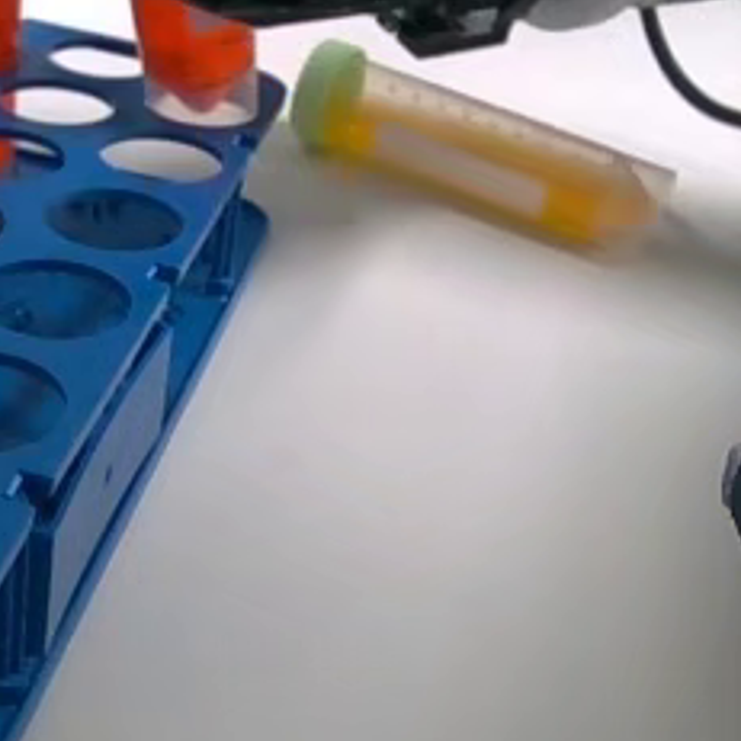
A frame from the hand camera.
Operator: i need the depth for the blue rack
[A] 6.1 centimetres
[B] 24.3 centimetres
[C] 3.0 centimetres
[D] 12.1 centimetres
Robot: B
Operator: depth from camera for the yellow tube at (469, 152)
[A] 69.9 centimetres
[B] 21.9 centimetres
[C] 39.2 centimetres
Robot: C
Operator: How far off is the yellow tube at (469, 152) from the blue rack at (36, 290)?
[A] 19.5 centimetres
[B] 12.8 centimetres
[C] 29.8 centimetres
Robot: A
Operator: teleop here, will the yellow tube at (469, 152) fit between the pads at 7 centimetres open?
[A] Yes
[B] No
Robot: A
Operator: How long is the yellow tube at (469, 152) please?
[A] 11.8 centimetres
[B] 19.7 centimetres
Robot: A
